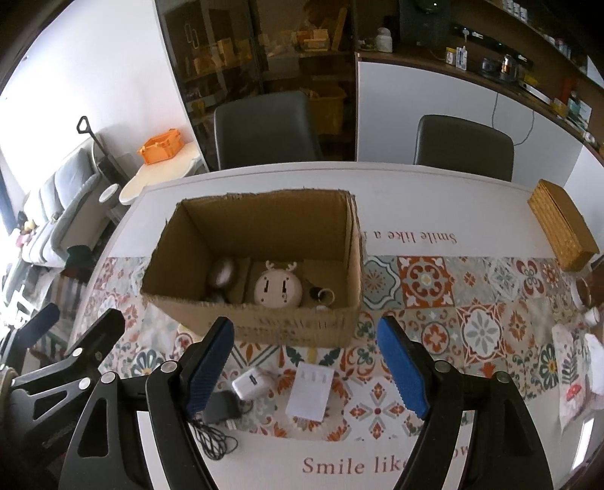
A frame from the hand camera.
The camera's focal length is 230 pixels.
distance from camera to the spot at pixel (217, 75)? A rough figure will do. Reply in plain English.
It's about 82 centimeters away.
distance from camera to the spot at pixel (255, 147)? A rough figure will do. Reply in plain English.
It's about 81 centimeters away.
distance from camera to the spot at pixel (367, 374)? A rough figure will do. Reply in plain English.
It's about 28 centimeters away.
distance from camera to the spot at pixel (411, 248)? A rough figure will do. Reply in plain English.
It's about 39 centimeters away.
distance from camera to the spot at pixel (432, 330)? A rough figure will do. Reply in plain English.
It's about 30 centimeters away.
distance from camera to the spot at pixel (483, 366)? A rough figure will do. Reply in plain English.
It's about 25 centimeters away.
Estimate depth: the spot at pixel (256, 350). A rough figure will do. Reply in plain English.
I'd say 32 centimeters.
